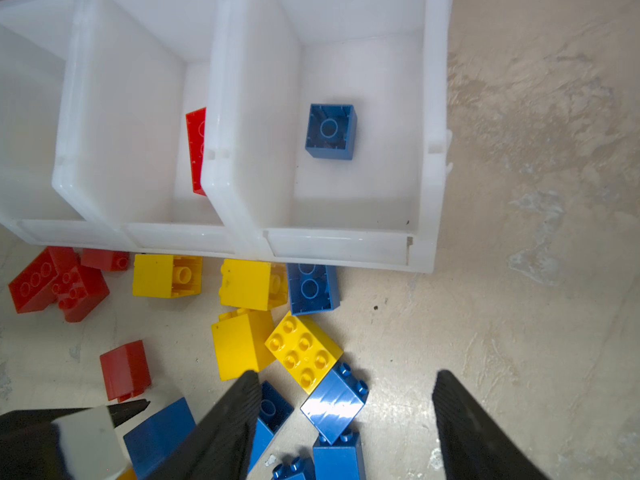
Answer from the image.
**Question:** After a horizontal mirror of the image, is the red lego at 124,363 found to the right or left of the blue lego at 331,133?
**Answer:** right

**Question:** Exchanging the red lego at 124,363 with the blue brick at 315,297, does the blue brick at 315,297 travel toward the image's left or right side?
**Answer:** left

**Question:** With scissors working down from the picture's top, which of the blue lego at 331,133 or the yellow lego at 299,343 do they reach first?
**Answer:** the blue lego

